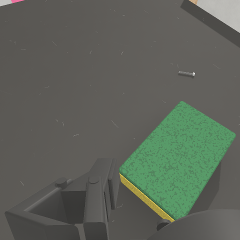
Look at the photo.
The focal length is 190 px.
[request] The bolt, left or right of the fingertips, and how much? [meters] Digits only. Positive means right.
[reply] +0.040
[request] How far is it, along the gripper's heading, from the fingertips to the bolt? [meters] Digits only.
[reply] 0.191
